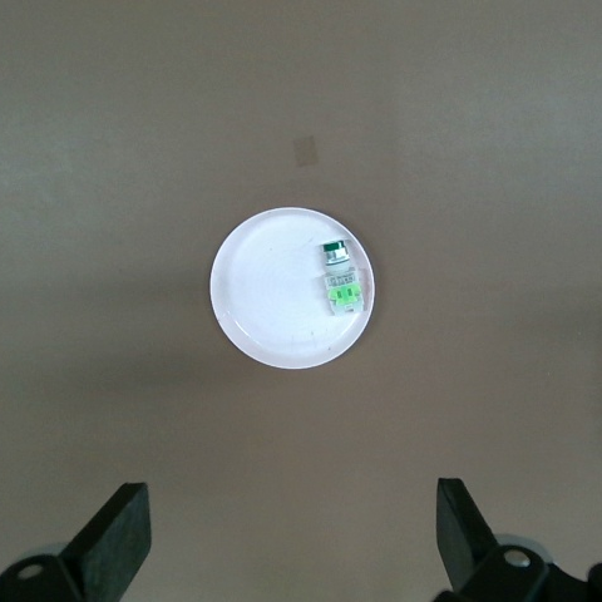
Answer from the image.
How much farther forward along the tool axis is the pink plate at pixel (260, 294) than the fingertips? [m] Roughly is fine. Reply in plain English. Depth-wise, along the approach, the pink plate at pixel (260, 294) lies in front of the fingers by 0.41 metres.
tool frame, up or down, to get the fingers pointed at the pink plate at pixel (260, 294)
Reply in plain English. To aim directly at the pink plate at pixel (260, 294), the end effector must shift, in its own frame, up.
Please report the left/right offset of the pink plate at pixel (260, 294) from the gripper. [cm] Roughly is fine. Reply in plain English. The left-right offset of the pink plate at pixel (260, 294) with respect to the end effector is 7 centimetres to the left.
